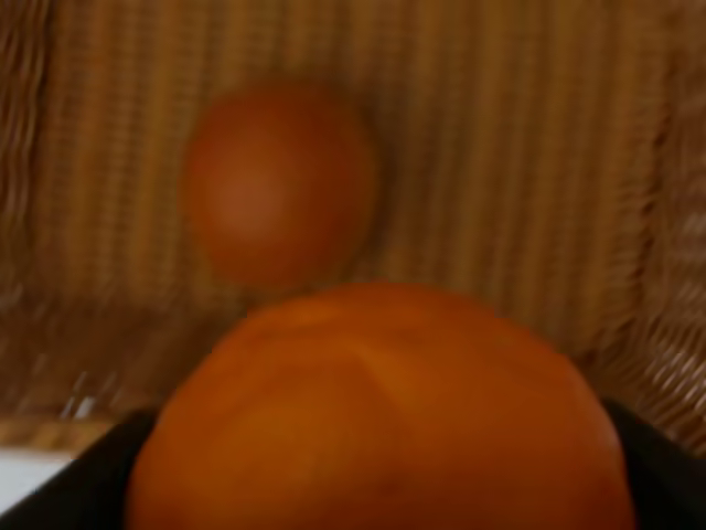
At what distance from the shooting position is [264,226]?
211 mm

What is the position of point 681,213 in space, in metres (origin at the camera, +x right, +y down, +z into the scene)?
(0.122, -0.021, 0.250)

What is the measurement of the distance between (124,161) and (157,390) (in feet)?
0.319

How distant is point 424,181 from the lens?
26.9 cm

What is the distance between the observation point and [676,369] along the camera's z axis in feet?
0.781

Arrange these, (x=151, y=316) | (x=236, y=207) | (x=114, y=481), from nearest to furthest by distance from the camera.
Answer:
(x=114, y=481) → (x=236, y=207) → (x=151, y=316)

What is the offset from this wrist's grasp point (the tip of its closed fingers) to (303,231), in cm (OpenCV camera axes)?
(-2.0, -4.3, 9.7)

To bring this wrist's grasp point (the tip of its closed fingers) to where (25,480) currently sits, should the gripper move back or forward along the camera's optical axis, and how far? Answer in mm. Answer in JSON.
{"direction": "back", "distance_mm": 28}

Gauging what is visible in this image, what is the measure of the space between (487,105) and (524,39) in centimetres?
3.0

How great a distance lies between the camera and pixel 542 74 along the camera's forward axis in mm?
269

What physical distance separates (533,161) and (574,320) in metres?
0.066

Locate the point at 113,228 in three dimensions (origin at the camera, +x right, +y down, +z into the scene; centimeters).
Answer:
(-9.5, -1.7, 26.7)

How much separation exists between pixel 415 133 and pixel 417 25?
42 millimetres

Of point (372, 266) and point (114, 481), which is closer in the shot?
point (114, 481)

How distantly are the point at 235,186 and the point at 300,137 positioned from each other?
0.028 metres

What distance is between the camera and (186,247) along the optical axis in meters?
0.267

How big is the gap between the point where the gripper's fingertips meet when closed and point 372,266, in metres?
0.151

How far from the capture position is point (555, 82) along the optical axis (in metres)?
0.269

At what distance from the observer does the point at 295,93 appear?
0.753ft

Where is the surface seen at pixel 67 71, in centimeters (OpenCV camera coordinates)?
(-11.3, -7.9, 26.7)

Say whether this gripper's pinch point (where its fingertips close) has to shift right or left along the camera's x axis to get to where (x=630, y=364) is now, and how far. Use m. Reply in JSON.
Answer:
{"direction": "right", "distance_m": 0.102}

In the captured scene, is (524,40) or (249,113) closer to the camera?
(249,113)

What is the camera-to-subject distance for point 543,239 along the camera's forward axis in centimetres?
26.8

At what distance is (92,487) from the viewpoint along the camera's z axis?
0.103m

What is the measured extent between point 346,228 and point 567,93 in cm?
11.2

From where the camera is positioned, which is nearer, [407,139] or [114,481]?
[114,481]

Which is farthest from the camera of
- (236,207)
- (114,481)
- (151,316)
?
(151,316)
